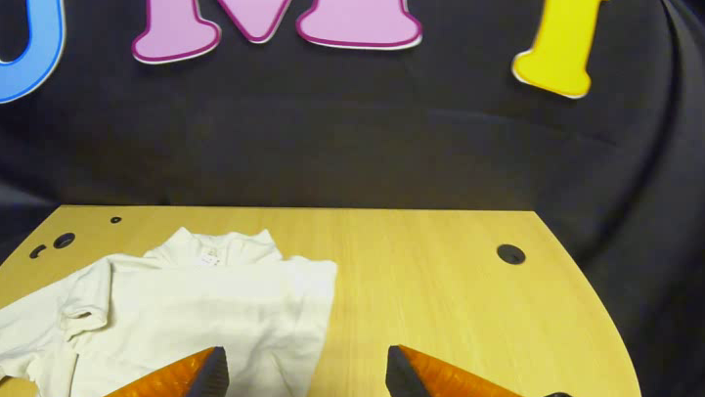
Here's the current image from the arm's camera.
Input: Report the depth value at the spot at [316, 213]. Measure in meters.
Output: 0.569 m
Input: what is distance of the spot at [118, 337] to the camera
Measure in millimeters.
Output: 278 mm
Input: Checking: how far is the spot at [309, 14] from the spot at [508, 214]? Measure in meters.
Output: 0.542 m
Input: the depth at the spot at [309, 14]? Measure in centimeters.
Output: 31.1 cm
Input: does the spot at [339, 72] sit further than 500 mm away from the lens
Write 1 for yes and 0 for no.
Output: 0
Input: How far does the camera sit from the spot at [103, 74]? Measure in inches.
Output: 12.2 in
